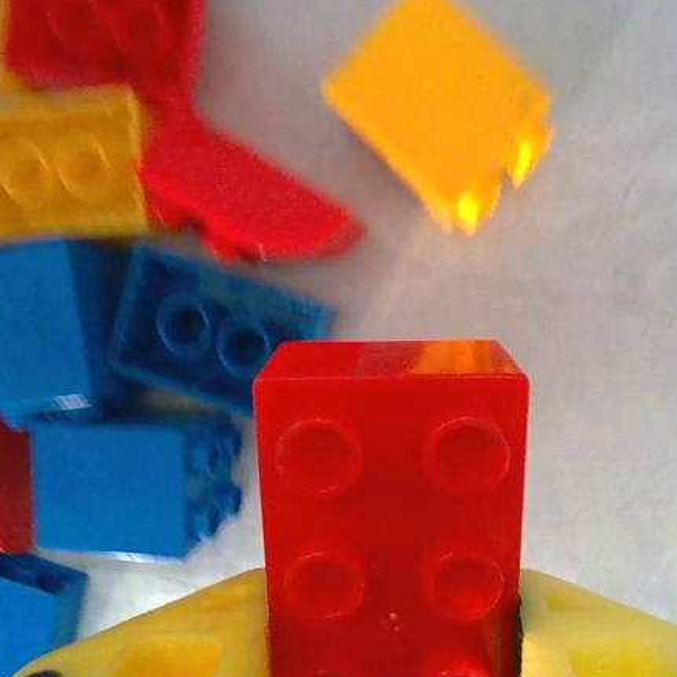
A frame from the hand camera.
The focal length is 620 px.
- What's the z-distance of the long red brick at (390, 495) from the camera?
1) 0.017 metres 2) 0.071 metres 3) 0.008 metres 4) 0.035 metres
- 2
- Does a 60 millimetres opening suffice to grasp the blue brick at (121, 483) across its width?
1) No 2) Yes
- 2
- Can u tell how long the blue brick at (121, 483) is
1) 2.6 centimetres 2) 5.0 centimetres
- 2
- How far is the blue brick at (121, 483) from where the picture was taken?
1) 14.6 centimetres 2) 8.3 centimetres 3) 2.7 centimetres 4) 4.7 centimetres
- 1
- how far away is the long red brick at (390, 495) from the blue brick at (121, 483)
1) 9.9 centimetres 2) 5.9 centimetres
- 1
